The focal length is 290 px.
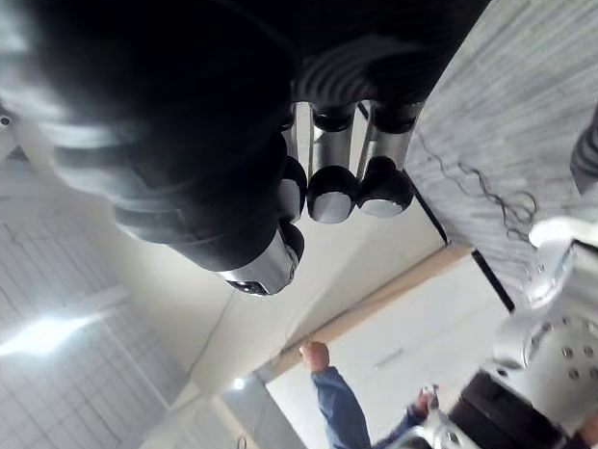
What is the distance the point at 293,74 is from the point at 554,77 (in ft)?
2.984

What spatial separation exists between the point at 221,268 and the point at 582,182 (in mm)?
371

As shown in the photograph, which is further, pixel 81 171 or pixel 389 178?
pixel 389 178

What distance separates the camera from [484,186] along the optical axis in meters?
1.052

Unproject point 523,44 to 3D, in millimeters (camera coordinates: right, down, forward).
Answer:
(534, -427, 708)

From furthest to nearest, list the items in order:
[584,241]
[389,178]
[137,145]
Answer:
[584,241], [389,178], [137,145]

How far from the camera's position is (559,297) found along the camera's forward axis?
0.802 feet

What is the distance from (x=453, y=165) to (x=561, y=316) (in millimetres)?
1032

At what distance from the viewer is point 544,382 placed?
0.215 meters

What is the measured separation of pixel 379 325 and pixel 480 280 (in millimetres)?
518

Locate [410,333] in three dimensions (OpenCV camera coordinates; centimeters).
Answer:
(58.1, 56.9, 150.2)

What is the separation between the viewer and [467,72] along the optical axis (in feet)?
2.951

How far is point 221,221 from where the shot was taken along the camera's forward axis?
0.070 metres

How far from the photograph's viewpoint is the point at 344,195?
0.127 m

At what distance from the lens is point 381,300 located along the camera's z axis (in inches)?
61.54

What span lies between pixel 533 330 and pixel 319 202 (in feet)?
0.765

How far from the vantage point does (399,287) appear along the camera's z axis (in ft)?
5.110

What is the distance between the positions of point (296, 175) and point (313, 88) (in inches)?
1.88

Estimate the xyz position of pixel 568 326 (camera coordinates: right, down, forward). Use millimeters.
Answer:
(212, 80, 227)

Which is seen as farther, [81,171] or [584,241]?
[584,241]

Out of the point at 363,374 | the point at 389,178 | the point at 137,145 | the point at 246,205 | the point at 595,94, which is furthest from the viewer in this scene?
the point at 363,374

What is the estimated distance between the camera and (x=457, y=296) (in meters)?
1.423

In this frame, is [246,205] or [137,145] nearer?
[137,145]
